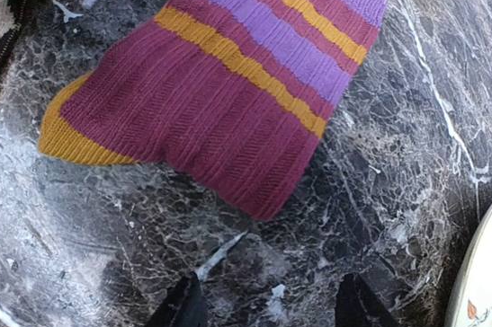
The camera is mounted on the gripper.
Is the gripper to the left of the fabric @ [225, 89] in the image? No
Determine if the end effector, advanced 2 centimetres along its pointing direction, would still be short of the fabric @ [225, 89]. Yes
